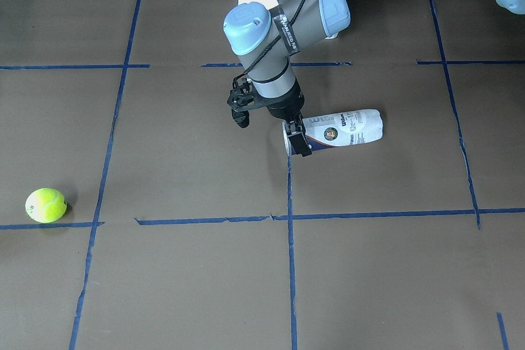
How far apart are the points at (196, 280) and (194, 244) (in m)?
0.071
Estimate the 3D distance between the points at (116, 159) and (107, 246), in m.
0.193
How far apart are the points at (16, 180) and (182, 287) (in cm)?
43.3
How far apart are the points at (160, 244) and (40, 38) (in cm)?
63.5
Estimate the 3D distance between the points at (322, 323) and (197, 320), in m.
0.235
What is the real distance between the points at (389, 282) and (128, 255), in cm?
51.9
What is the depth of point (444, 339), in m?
0.750
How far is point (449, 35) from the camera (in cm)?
106.1
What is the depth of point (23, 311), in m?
0.743
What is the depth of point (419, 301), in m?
0.776
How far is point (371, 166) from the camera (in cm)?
88.7
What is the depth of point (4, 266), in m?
0.767
